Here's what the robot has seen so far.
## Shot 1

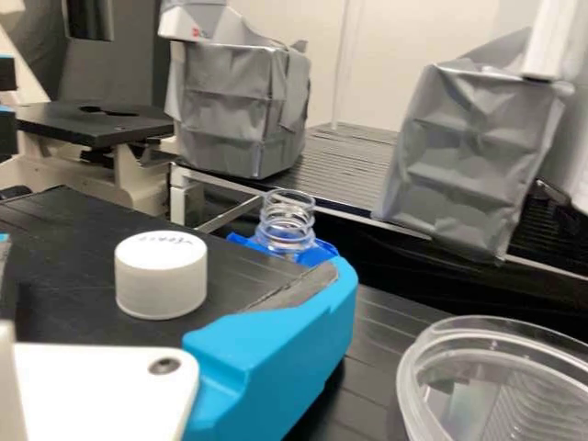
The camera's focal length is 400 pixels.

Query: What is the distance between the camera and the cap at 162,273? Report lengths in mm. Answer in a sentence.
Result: That's 172 mm.
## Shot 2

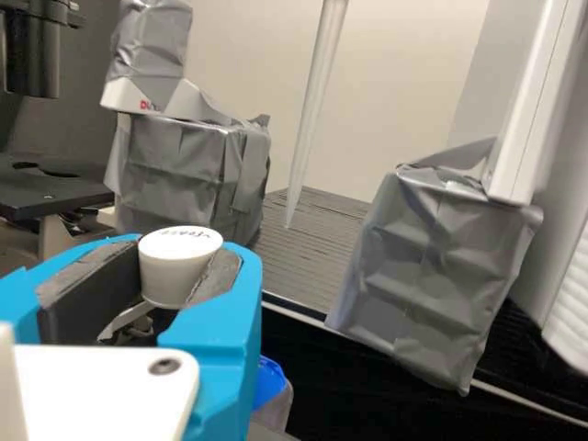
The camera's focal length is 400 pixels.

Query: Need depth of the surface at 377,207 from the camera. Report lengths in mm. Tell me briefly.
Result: Depth: 241 mm.
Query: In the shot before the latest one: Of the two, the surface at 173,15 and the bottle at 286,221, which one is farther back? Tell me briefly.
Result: the surface at 173,15
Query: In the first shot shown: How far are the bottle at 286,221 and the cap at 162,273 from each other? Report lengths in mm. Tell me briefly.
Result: Close to 105 mm.
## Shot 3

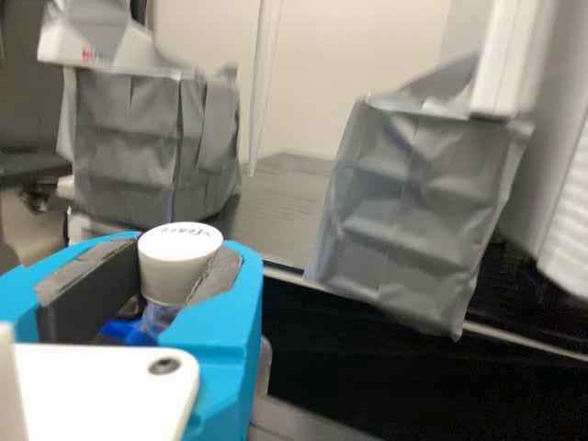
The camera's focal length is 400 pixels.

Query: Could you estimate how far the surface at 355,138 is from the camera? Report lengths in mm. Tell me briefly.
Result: 212 mm or so.
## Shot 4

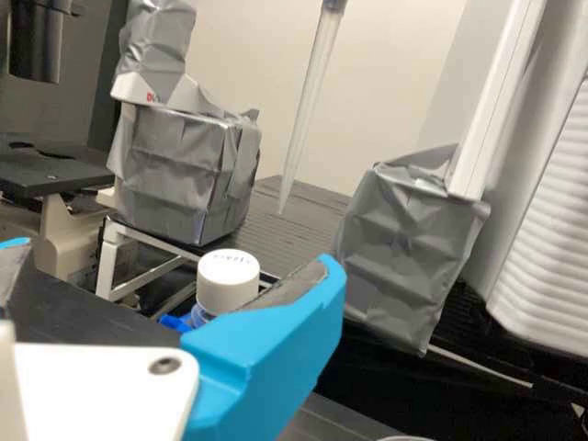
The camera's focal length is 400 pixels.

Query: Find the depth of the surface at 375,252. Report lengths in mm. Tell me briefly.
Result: Around 289 mm.
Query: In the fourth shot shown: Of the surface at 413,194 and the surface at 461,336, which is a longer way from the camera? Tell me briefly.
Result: the surface at 461,336
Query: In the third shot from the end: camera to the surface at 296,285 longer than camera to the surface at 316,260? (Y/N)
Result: N
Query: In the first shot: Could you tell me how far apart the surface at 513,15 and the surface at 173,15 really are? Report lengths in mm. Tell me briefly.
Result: About 352 mm, straight-line.
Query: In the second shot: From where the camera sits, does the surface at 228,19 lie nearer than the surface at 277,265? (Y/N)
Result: N
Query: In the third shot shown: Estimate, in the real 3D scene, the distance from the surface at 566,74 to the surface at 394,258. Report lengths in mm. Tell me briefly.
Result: About 132 mm, straight-line.
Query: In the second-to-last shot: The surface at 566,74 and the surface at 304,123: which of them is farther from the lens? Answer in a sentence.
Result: It's the surface at 304,123.
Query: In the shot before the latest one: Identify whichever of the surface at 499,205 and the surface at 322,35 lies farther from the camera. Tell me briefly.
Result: The surface at 322,35, by depth.
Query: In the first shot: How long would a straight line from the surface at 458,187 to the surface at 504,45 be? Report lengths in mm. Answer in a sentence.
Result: They're about 111 mm apart.
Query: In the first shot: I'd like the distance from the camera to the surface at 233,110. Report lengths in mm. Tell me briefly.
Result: Close to 353 mm.
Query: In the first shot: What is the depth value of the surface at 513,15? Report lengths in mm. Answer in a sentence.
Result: It's roughly 434 mm from the lens.
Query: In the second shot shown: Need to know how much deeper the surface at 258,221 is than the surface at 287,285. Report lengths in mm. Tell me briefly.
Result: 67 mm, approximately.
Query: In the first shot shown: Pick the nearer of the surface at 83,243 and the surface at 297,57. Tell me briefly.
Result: Looks like the surface at 83,243.
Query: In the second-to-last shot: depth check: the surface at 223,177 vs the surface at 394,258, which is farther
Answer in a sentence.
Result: The surface at 223,177 is deeper.
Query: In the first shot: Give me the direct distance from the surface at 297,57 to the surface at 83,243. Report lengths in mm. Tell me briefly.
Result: Looks like 254 mm.
